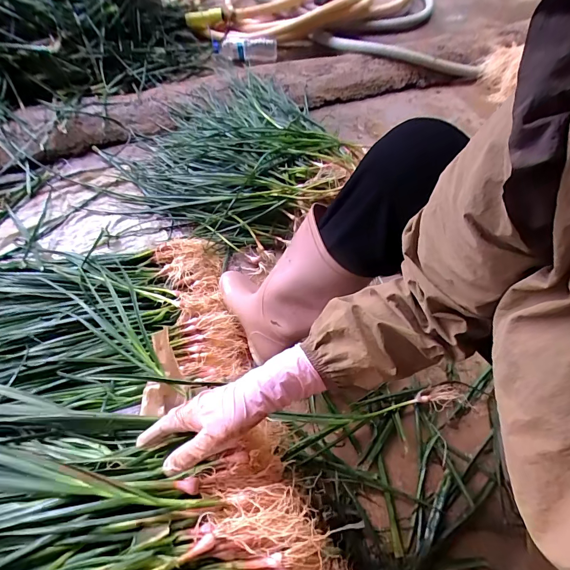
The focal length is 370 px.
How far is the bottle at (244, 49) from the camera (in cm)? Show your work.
Edge pixels: (213, 50), (277, 50)
Actual size ≈ 20.4 cm
Apparent size = 277 - 213 = 64 px
Distance = focal length * actual size / apparent size = 370 * 20.4 / 64 = 117.9 cm
